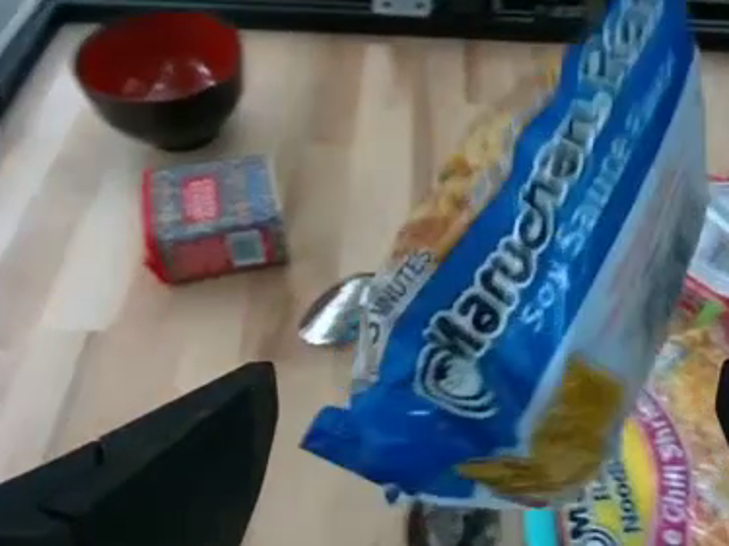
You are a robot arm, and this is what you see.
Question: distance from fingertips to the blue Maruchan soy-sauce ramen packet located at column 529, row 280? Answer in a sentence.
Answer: Right now, the blue Maruchan soy-sauce ramen packet located at column 529, row 280 is 2.1 cm from the gripper tips.

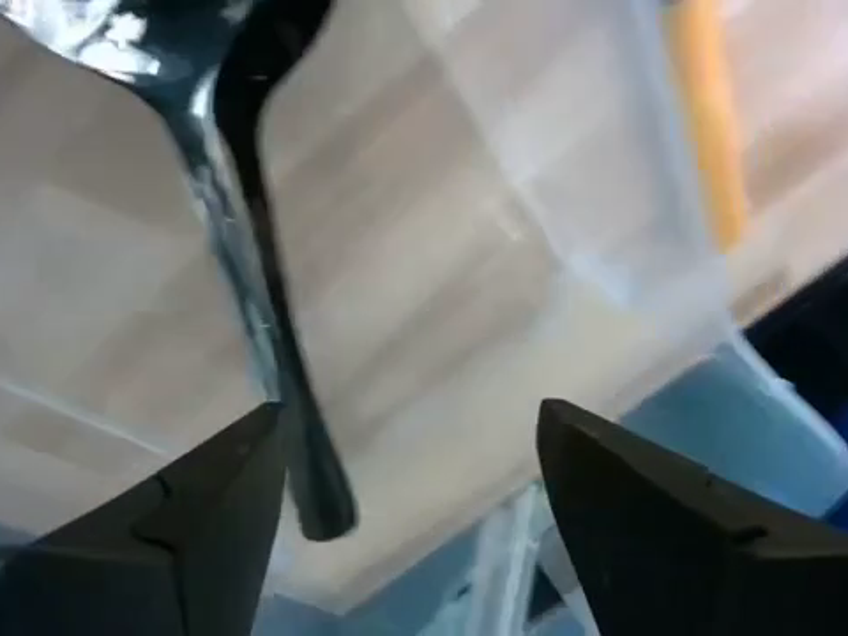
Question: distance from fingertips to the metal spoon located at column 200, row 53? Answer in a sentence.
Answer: Right now, the metal spoon located at column 200, row 53 is 7.6 cm from the gripper tips.

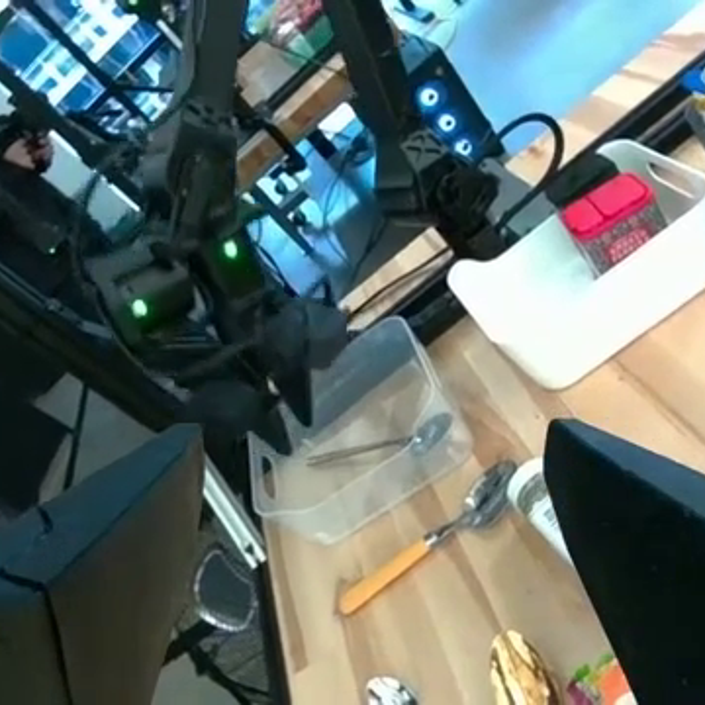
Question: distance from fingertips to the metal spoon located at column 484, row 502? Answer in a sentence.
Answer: Right now, the metal spoon located at column 484, row 502 is 41.9 cm from the gripper tips.

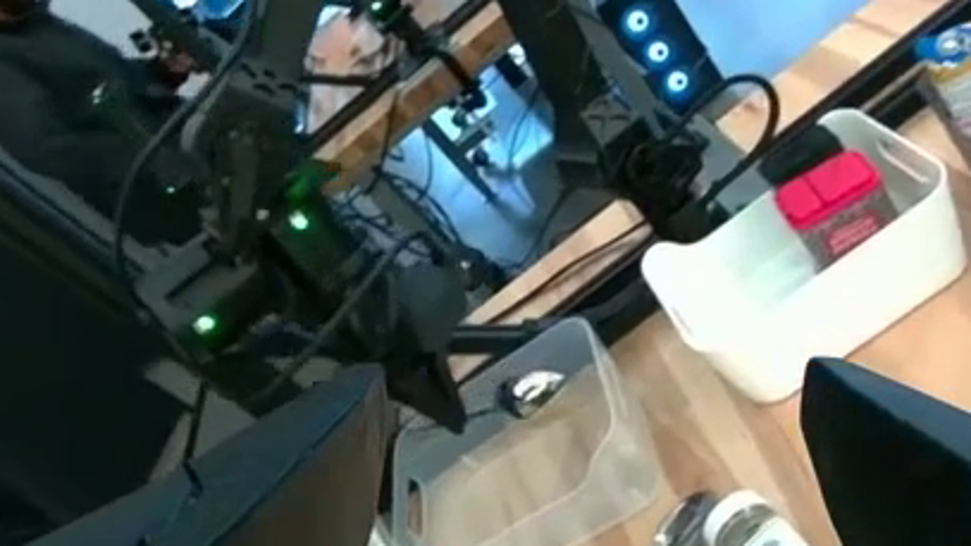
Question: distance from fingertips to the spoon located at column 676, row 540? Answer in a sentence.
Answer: Right now, the spoon located at column 676, row 540 is 43.3 cm from the gripper tips.

